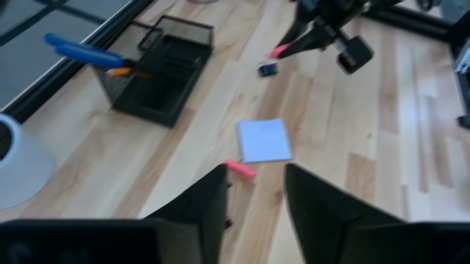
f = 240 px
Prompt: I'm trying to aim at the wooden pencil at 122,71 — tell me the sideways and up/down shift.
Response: left by 0.150 m; up by 0.029 m

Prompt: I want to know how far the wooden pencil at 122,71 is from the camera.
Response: 0.288 m

